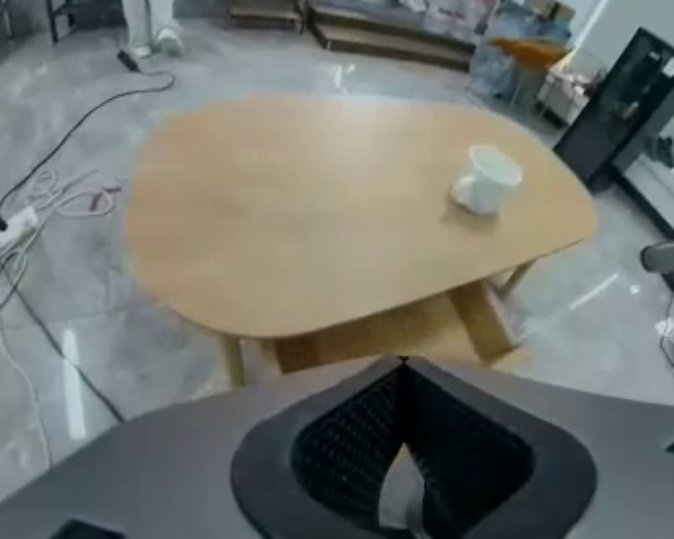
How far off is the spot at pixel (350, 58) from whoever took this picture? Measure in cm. 187 centimeters from the camera.
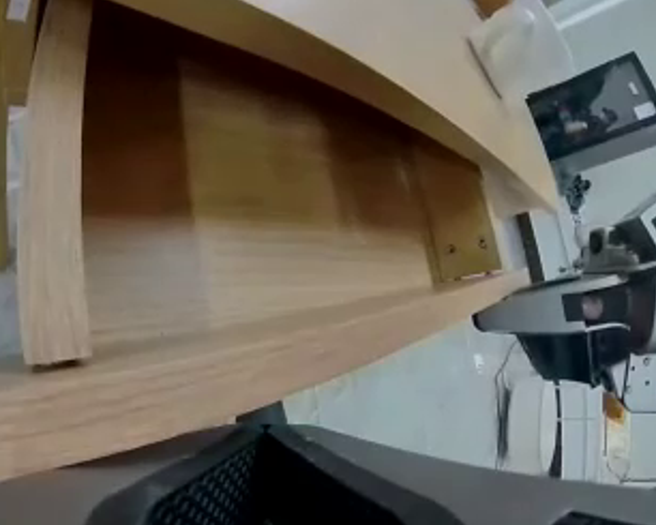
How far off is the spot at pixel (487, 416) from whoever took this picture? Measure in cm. 131 centimeters from the camera.
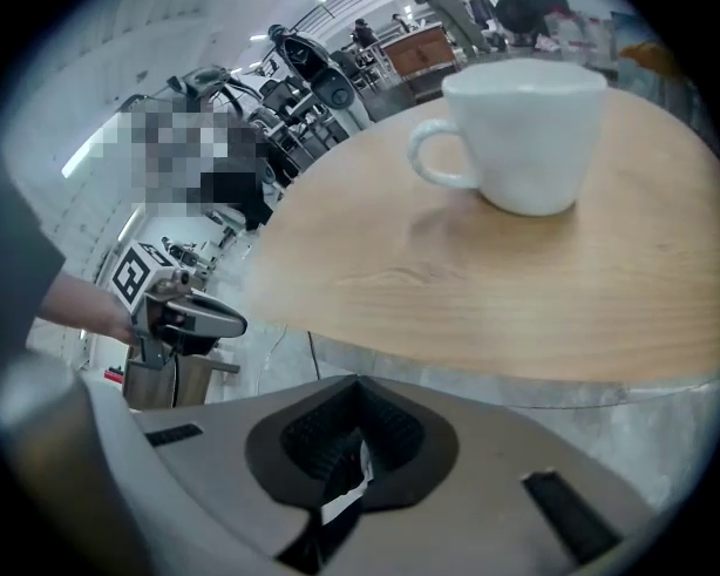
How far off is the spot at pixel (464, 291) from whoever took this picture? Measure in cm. 11 centimeters from the camera.
